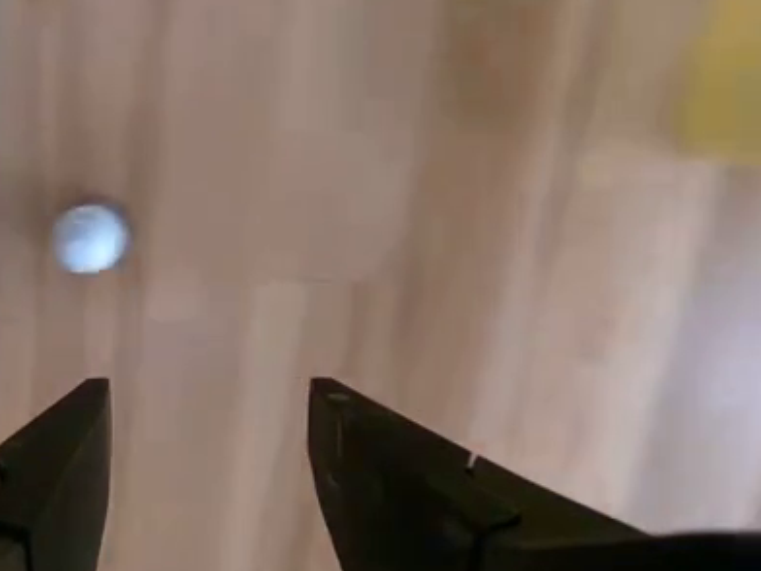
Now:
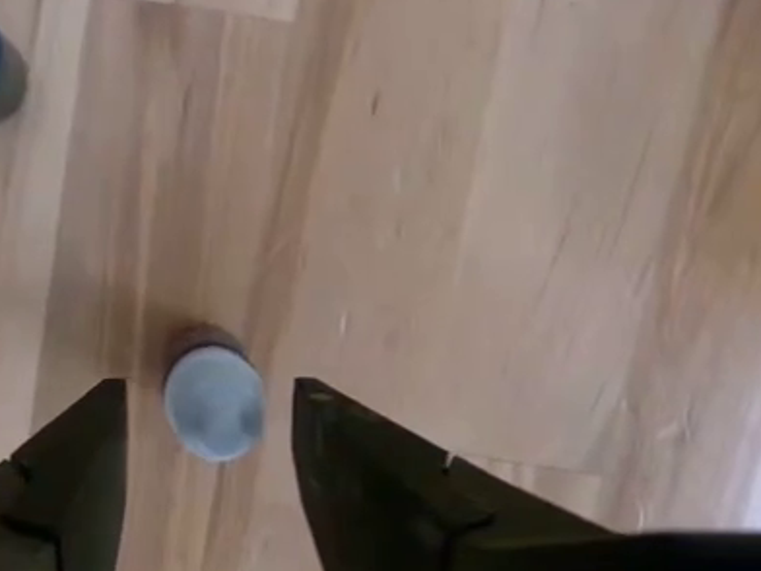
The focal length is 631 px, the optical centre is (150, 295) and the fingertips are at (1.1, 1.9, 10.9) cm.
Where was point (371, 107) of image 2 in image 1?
[201, 27]
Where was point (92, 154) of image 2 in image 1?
[2, 78]
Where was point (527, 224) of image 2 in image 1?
[323, 104]
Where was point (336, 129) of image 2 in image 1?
[177, 45]
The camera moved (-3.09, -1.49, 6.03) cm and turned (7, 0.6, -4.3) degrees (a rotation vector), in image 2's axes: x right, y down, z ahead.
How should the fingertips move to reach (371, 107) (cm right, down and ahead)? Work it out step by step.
Same point in image 1: (201, 27)
Lens distortion: small
With the camera's turn undone = (201, 27) rotated by (-7, -0.6, 4.3) degrees = (209, 118)
Disparity in x = 209 - 371 = -162 px
Pixels from centre = 209 - 150 = 59 px
Depth = (focal length * move right - pixels from centre * move ahead) / disparity = (631 * (-3.09) - 59 * 6.03) / (-162) = (-1949.79 - 355.77) / (-162) = -2305.56 / (-162) = 14.2 cm
Right of the camera = (x - centre x) * depth / focal length = (371 - 150) * 14.2 / 631 = 5.0 cm
Down from the camera = (y - centre y) * depth / focal length = (107 - 295) * 14.2 / 631 = -4.2 cm
Offset = (right, down, depth) - fingertips = (5.0, -4.2, 14.2) - (1.1, 1.9, 10.9) = (3.9, -6.1, 3.3) cm
If I closed now, would that point be between the fingertips? no
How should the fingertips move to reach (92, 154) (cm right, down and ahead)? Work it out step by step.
Same point in image 1: (2, 78)
Lens distortion: small
With the camera's turn undone = (2, 78) rotated by (-7, -0.6, 4.3) degrees = (14, 150)
Disparity in x = 14 - 92 = -78 px
Pixels from centre = 14 - 150 = -136 px
Depth = (focal length * move right - pixels from centre * move ahead) / disparity = (631 * (-3.09) - (-136) * 6.03) / (-78) = (-1949.79 - (-820.08)) / (-78) = -1129.71 / (-78) = 14.5 cm
Right of the camera = (x - centre x) * depth / focal length = (92 - 150) * 14.5 / 631 = -1.3 cm
Down from the camera = (y - centre y) * depth / focal length = (154 - 295) * 14.5 / 631 = -3.2 cm
Offset = (right, down, depth) - fingertips = (-1.3, -3.2, 14.5) - (1.1, 1.9, 10.9) = (-2.4, -5.1, 3.6) cm
If I closed now, would that point be between the fingertips? no
